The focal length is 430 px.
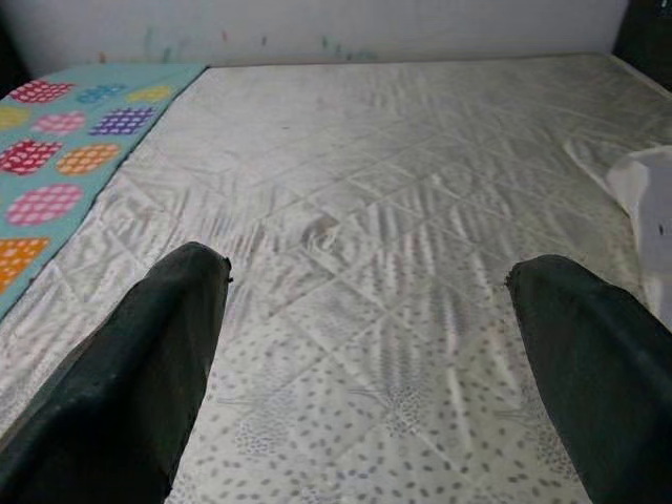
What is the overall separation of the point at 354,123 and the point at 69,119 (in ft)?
2.25

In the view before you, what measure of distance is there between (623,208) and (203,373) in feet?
2.56

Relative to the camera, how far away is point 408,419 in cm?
43.6

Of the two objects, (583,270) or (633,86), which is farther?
(633,86)

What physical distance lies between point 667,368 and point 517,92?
3.691 ft

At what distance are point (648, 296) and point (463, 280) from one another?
217 mm

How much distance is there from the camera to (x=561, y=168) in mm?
780

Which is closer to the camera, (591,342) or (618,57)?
(591,342)

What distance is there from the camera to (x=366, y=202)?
722mm

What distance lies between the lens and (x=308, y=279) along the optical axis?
1.944 feet

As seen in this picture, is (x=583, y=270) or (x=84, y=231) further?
(x=84, y=231)

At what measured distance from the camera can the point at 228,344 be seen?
0.52 m

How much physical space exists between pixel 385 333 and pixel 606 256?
34.9cm

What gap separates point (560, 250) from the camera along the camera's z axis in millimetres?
616

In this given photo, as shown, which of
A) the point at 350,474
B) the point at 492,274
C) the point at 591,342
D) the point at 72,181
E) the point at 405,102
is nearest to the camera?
the point at 591,342

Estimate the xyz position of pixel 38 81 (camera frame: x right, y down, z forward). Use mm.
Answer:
(-825, -473, 1188)

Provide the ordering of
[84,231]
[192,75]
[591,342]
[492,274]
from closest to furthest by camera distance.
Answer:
[591,342] → [492,274] → [84,231] → [192,75]

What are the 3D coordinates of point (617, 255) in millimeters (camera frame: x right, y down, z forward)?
(406, 7, 605)

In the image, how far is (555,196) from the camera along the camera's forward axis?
0.71 m

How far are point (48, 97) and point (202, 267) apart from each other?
131.8 cm

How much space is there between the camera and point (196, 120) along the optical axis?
1003 millimetres

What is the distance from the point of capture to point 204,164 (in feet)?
2.78

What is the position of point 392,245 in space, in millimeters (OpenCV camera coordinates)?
(87, -7, 639)
